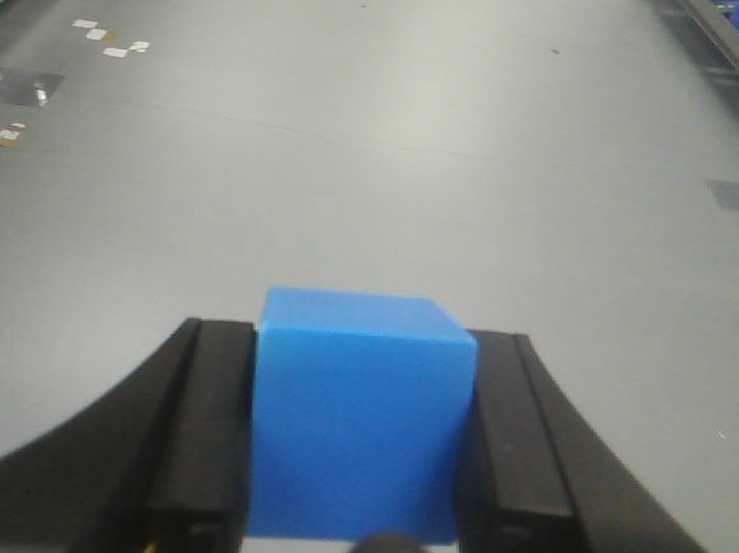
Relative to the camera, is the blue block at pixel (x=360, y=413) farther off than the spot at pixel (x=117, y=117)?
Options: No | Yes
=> No
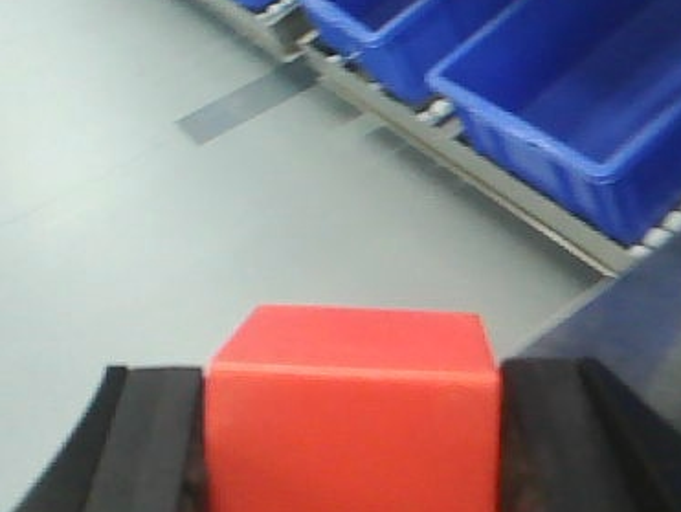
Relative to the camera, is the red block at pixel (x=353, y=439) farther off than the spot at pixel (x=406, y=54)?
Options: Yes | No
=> No
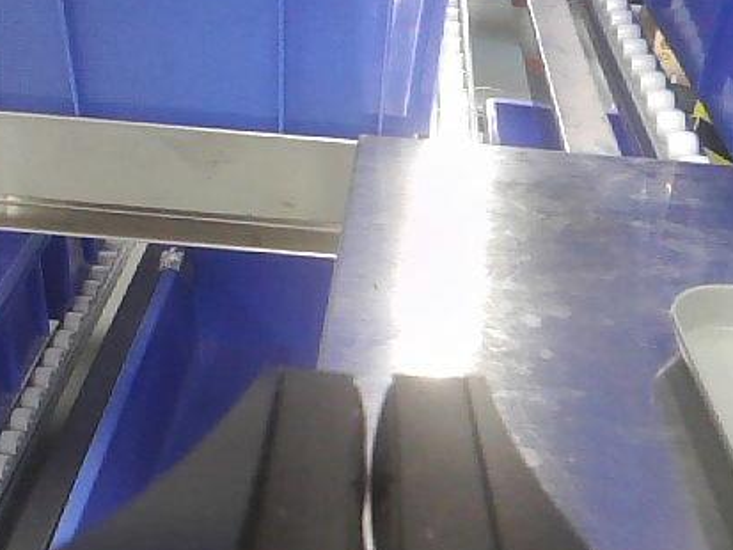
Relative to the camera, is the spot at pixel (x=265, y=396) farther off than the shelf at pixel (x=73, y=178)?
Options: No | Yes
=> No
